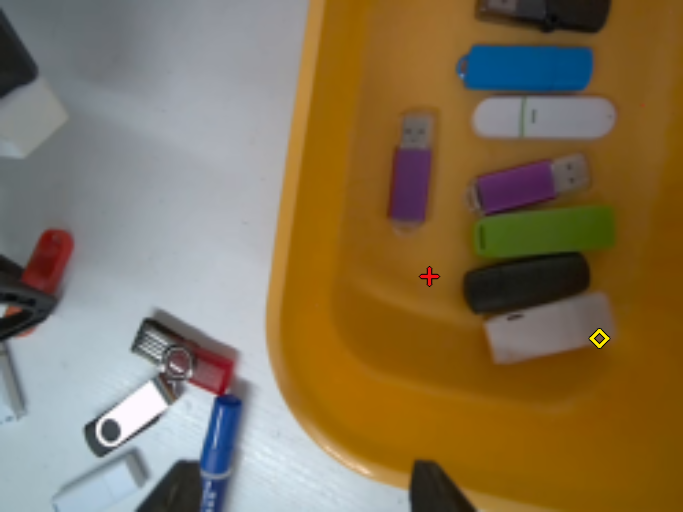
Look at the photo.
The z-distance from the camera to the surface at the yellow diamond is 7.1 inches.
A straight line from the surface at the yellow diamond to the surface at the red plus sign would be 3.0 inches long.
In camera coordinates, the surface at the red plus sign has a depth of 7.3 inches.
